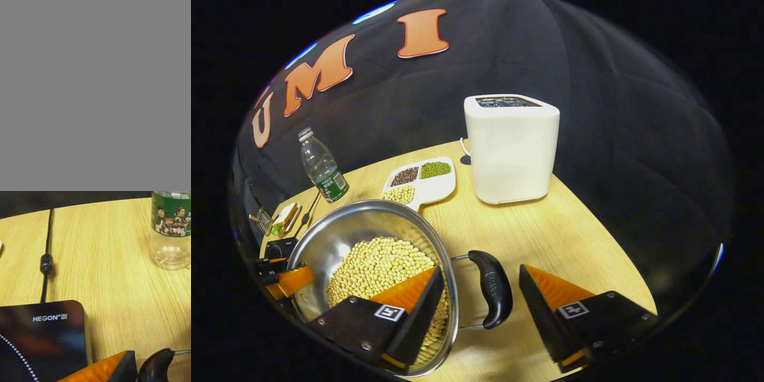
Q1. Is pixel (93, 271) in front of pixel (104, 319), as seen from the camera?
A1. no

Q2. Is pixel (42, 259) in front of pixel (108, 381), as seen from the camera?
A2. no

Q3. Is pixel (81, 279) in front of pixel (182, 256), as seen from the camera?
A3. no

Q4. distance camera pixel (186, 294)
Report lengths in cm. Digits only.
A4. 21.2

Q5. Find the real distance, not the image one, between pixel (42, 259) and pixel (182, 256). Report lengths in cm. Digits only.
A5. 18.1

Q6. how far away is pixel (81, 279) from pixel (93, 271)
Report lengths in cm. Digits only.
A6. 2.0

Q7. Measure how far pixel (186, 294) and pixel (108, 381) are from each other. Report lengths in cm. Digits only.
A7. 14.9

